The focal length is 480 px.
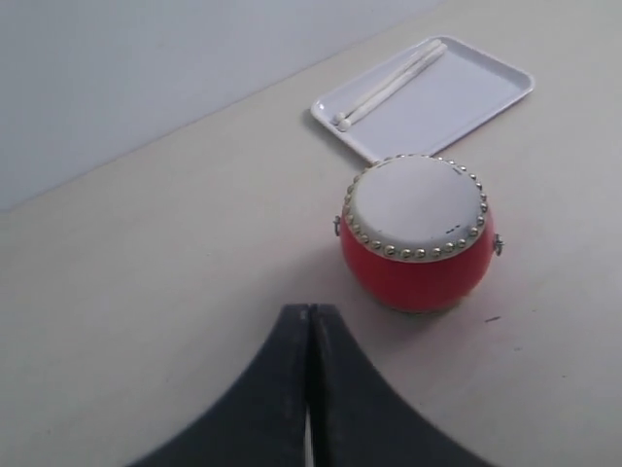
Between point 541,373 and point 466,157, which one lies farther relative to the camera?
point 466,157

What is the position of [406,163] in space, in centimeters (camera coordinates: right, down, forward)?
(8.9, -4.4, 43.9)

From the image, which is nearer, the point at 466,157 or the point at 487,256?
the point at 487,256

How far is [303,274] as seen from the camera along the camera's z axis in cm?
50.5

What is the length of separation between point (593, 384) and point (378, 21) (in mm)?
591

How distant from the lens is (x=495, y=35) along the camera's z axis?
729mm

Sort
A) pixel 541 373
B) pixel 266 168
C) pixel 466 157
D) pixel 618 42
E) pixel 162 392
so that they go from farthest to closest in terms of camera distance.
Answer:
pixel 618 42 > pixel 266 168 > pixel 466 157 > pixel 162 392 > pixel 541 373

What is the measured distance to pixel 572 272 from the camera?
0.458 metres

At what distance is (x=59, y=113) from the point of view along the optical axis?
0.596 meters

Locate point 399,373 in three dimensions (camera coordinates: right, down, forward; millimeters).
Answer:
(80, 142, 423)

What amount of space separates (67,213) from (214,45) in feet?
0.960

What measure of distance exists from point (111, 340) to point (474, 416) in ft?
1.160

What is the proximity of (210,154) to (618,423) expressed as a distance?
529 mm

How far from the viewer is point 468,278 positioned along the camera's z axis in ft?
1.330

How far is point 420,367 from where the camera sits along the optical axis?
16.67 inches

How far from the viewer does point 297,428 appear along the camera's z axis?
0.068m

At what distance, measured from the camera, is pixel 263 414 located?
7.0 cm

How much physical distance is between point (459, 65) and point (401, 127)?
15.2 centimetres

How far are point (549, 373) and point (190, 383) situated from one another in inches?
12.45

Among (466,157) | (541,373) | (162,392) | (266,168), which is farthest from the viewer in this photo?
(266,168)

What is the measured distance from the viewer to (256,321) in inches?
18.87

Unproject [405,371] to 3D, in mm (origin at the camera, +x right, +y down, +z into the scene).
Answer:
(85, 140, 424)

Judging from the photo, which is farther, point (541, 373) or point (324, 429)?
point (541, 373)
